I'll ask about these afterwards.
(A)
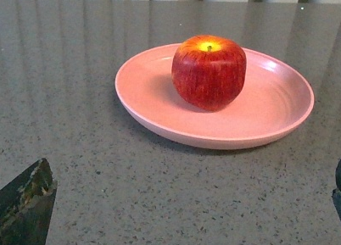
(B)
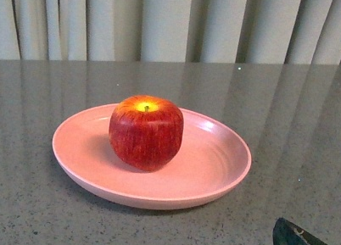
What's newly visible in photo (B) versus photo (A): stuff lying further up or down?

up

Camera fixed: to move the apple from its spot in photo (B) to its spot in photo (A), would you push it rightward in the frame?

yes

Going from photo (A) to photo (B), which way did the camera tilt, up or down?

up

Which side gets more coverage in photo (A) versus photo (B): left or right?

left

